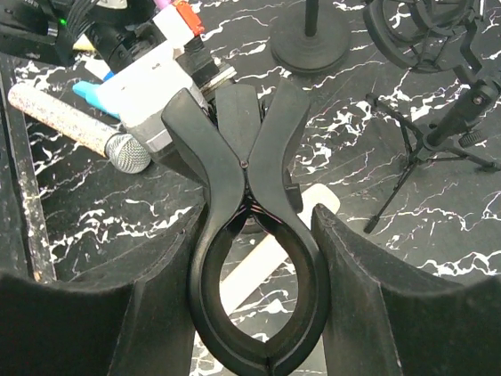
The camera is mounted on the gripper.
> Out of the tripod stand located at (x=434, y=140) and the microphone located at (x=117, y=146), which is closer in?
The nearer one is the tripod stand.
